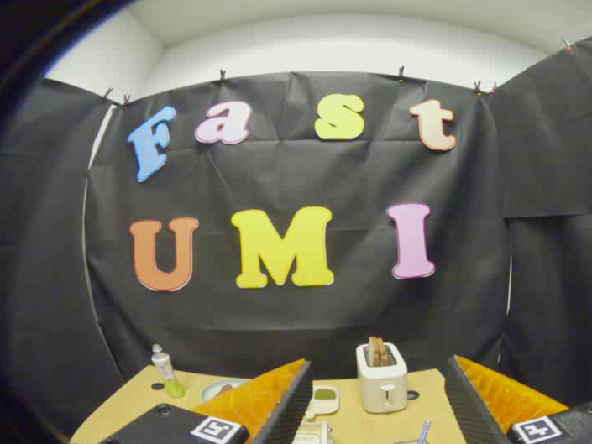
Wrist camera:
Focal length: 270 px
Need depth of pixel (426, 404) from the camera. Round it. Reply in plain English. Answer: The estimated depth of pixel (426, 404) from the camera is 0.49m.
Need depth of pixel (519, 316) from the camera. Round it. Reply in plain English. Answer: The estimated depth of pixel (519, 316) from the camera is 0.69m.
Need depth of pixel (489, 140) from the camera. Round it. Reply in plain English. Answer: The estimated depth of pixel (489, 140) from the camera is 0.89m.
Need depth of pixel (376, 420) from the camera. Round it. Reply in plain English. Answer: The estimated depth of pixel (376, 420) from the camera is 0.47m.
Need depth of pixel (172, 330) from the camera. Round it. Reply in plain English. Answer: The estimated depth of pixel (172, 330) from the camera is 0.91m.
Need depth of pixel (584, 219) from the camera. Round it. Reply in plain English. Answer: The estimated depth of pixel (584, 219) from the camera is 0.44m.
